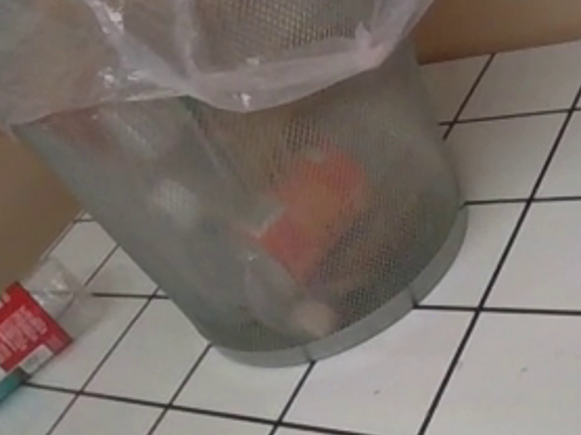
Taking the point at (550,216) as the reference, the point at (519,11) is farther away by 6.7 in.
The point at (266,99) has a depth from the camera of 15.6 in.
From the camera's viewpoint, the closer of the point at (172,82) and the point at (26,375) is the point at (172,82).
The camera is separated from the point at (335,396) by 19.4 in.
